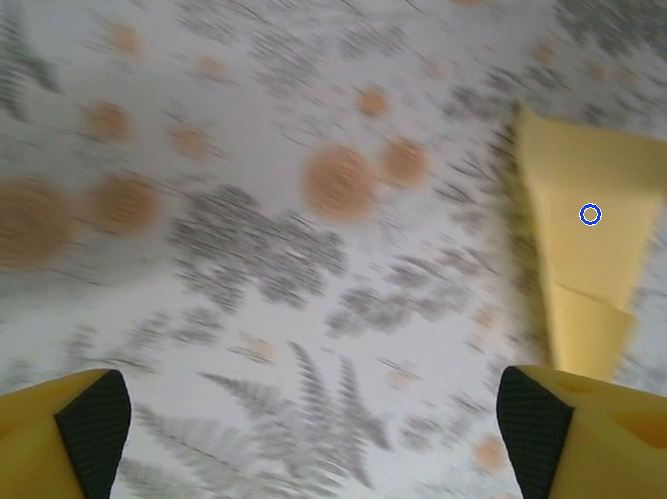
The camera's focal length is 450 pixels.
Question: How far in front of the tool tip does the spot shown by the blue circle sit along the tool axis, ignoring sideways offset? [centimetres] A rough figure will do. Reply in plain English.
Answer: Along the gripper's pointing direction, the spot shown by the blue circle lies ahead of the fingertips by 17cm.

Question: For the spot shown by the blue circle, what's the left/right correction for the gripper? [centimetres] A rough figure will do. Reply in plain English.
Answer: The side offset from the fingertips to the spot shown by the blue circle works out to 17cm to the right.

